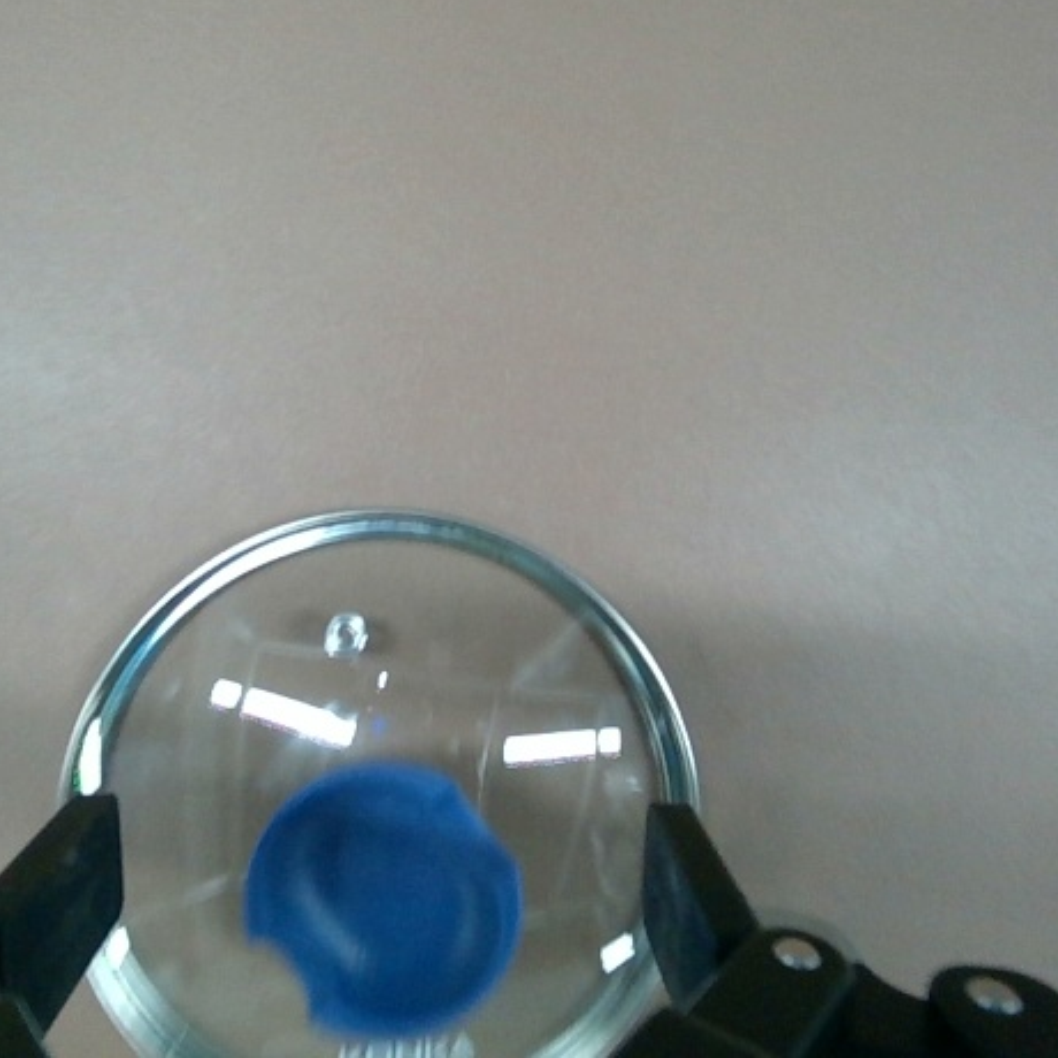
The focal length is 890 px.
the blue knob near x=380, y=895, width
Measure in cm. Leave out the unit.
5.2
